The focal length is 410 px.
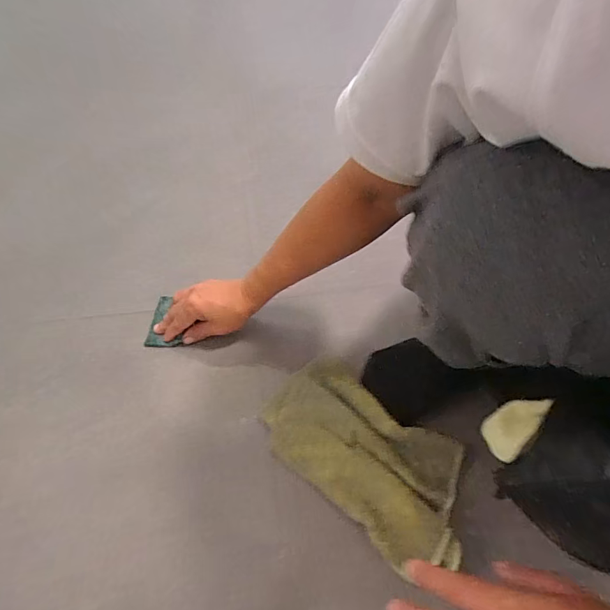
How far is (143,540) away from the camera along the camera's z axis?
0.381 metres

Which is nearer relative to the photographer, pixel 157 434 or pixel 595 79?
pixel 595 79

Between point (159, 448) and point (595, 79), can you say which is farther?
point (159, 448)

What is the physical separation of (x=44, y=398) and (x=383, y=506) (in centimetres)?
37.4

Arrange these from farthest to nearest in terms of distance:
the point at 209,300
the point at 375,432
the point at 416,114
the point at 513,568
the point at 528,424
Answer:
the point at 209,300 → the point at 375,432 → the point at 528,424 → the point at 513,568 → the point at 416,114

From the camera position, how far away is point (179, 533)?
38.7 cm

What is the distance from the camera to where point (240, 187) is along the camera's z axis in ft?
2.239

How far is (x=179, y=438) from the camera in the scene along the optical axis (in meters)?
0.438

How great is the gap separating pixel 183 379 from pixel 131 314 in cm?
12.4

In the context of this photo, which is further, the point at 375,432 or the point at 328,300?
the point at 328,300

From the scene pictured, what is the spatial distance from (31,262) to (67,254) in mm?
46

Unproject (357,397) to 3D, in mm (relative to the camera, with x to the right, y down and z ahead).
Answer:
(57, 101, 452)

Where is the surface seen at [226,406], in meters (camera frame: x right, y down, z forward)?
(-0.088, 0.114, 0.463)

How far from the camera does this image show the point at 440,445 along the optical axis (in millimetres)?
426

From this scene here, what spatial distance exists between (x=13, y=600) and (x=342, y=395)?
1.122 feet

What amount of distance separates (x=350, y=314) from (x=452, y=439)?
0.194 meters

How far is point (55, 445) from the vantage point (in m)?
0.424

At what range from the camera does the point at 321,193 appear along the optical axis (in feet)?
1.271

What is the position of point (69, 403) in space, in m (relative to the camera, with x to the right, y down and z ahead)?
(-0.256, 0.107, 0.451)

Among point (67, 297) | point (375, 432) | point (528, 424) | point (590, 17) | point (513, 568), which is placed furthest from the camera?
point (67, 297)

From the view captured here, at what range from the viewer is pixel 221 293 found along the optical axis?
47.4cm

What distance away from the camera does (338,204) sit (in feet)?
1.277

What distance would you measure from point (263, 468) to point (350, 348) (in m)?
0.171
